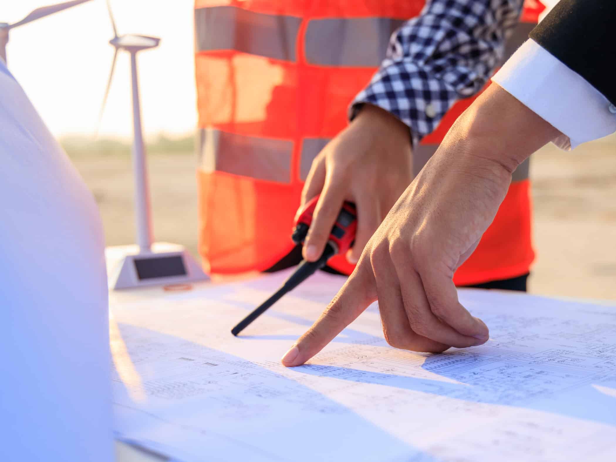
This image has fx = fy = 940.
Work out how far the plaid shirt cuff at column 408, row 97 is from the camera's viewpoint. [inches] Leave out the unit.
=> 38.0
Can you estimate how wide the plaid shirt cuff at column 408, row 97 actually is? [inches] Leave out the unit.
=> 3.6
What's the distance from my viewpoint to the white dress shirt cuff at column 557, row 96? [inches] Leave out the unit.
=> 25.8
